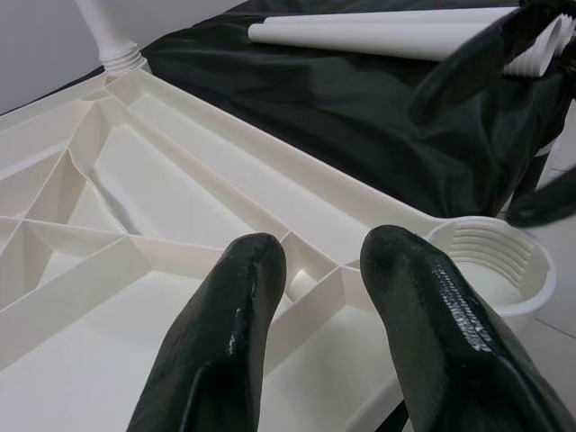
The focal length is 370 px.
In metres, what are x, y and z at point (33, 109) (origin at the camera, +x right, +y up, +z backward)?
(-0.300, 0.124, -0.423)

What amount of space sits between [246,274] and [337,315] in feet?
0.376

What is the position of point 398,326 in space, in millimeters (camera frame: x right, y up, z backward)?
(24, -24, -81)

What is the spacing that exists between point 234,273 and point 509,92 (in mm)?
334

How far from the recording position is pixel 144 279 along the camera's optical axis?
8.59 inches

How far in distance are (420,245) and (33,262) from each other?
26.7cm

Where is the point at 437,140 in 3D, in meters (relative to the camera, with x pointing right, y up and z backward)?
(0.108, 0.055, -0.269)

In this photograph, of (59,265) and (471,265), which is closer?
(471,265)

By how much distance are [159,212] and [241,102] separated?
0.182 meters

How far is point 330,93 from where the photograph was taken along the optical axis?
0.373 meters

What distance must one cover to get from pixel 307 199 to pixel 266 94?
0.663ft

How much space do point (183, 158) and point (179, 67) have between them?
25.5 cm

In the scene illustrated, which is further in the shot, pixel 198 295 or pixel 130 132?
pixel 130 132

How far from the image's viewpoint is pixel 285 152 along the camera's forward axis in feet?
0.855

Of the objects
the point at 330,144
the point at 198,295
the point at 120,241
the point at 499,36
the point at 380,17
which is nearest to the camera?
the point at 198,295

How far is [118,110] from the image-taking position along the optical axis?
1.367 feet

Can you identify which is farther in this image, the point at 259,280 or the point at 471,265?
the point at 471,265

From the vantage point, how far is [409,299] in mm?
73

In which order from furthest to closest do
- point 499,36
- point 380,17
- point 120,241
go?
point 380,17 → point 120,241 → point 499,36

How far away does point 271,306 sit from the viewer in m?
0.088

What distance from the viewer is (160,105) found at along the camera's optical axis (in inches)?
16.10

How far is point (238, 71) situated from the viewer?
0.454 metres

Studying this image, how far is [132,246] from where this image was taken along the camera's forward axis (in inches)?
8.84
